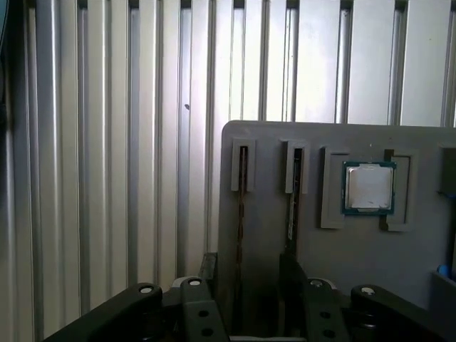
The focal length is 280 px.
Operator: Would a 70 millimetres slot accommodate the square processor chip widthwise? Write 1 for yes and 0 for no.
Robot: 1
